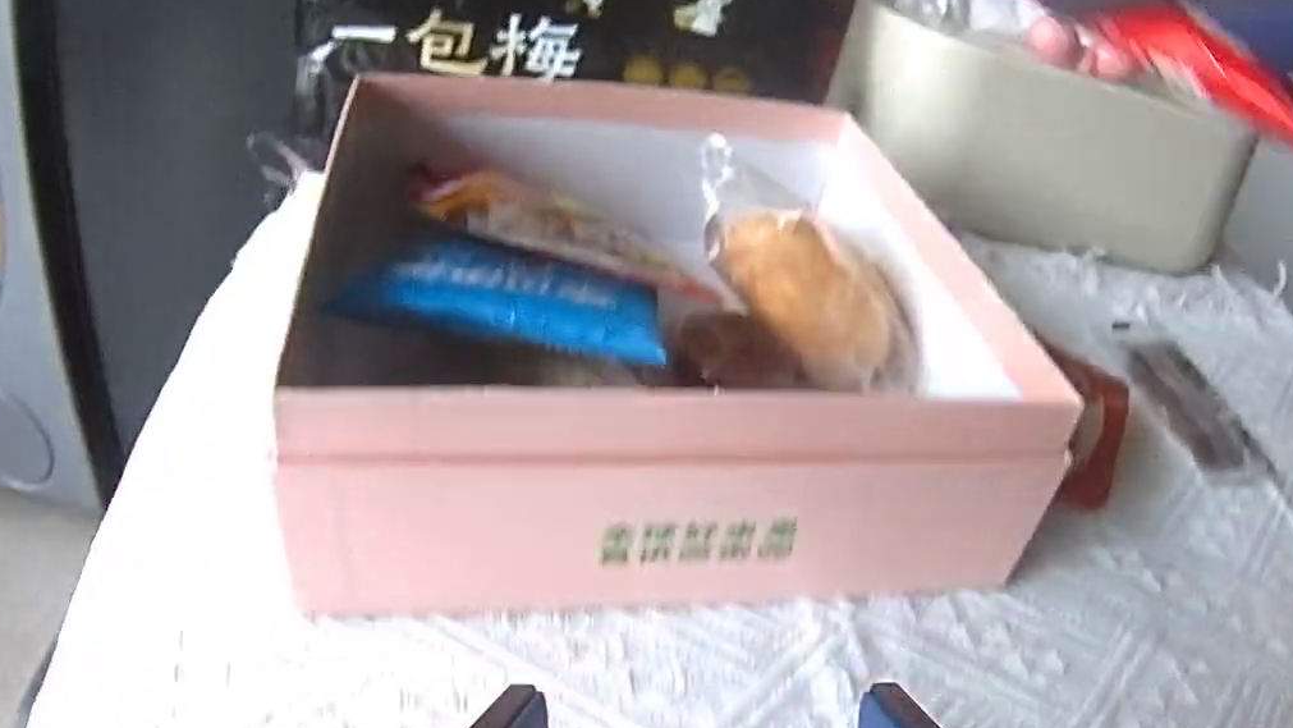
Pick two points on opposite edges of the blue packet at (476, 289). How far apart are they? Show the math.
Physical span ≈ 7.9 cm
Edges: (374, 271), (661, 323)
Span in pixels = √((661 - 374)² + (323 - 271)²) = 292 px
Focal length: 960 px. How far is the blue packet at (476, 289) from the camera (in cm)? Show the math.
Depth = focal length × physical span / span in pixels = 960 × 7.9 / 292 = 26.0 cm
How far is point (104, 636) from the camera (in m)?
0.202
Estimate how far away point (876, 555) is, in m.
0.249
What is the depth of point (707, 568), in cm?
23.7
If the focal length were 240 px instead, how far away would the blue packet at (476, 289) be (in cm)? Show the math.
Depth = focal length × physical span / span in pixels = 240 × 7.9 / 292 = 6.5 cm
